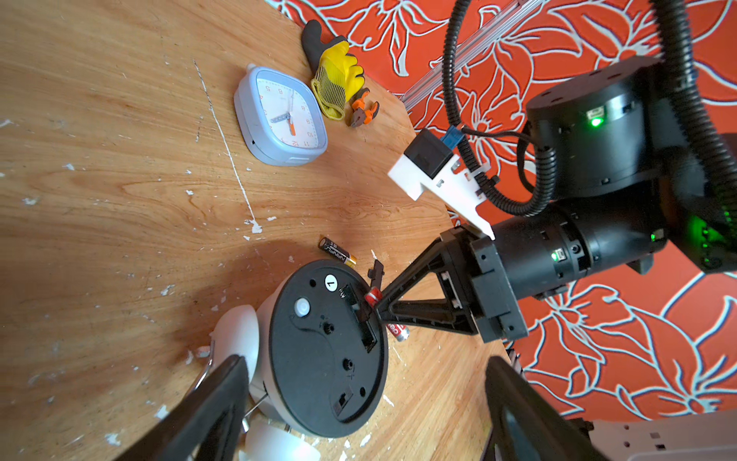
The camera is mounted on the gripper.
The forward distance from the fingertips along the tool axis to the black-and-gold battery is 18.4 centimeters.
The lateral correction needed for the black-and-gold battery is to the left.
Counting only the direction the gripper points, the alarm clock at (277,109) is ahead of the jaw tips by 23.0 centimeters.
The TCP, moving up or down in the tool frame to center on the alarm clock at (277,109), needs to go 6.5 centimeters up.
